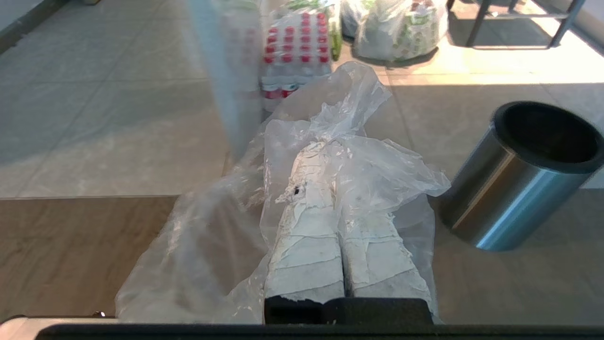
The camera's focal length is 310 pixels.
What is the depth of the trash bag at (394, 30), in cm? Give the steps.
Physical size ≈ 38.3 cm
Edges: (357, 30), (446, 30)
Size in pixels = 446 − 357 = 89 px
Distance from the camera = focal length × physical size / size in pixels = 310 × 38.3 / 89 = 133.4 cm
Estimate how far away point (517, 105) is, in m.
0.657
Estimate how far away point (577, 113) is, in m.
1.117
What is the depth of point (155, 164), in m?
0.978
